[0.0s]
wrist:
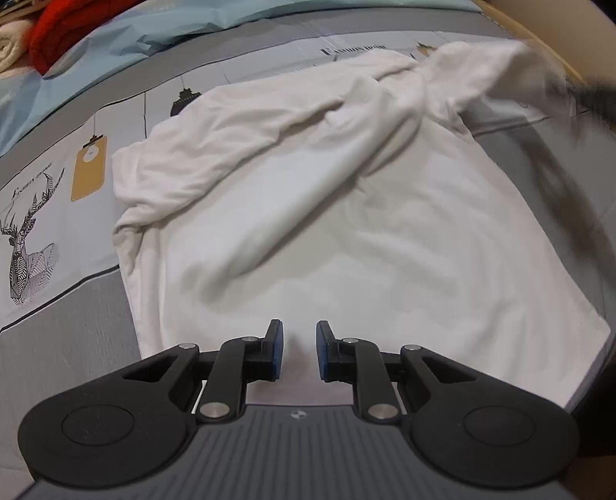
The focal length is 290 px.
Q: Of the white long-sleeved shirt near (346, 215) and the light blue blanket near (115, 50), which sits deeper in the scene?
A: the light blue blanket
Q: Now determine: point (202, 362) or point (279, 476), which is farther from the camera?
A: point (202, 362)
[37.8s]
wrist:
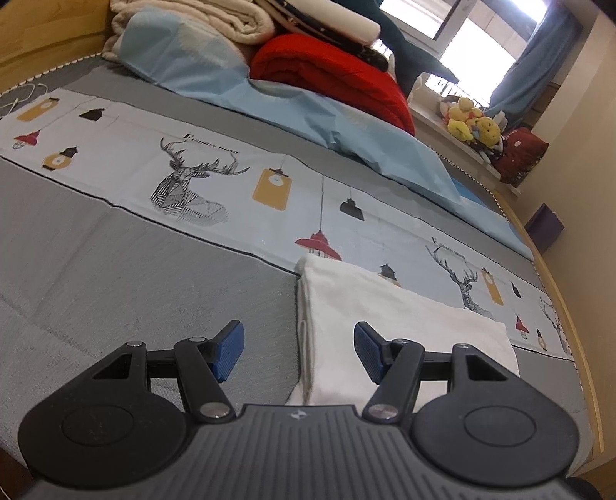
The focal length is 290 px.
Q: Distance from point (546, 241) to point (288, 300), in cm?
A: 162.7 centimeters
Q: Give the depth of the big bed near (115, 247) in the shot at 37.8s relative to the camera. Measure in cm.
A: 30.4 centimeters
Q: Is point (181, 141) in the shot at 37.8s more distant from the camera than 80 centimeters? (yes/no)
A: no
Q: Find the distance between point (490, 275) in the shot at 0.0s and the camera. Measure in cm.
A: 23.0 centimeters
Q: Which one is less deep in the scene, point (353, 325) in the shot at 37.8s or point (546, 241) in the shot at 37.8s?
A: point (353, 325) in the shot at 37.8s
